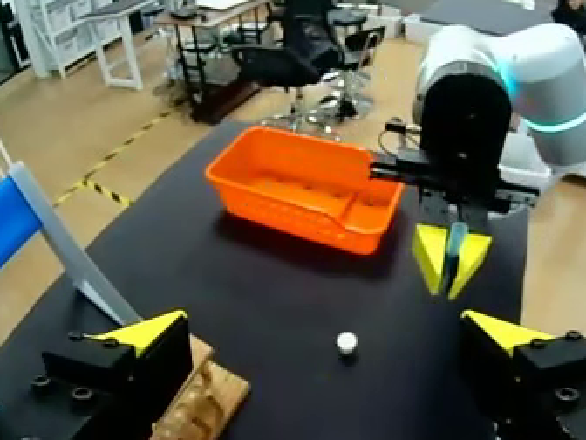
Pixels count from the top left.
Let me know the length of the orange tray.
a) 61 cm b) 121 cm c) 237 cm d) 31 cm
d
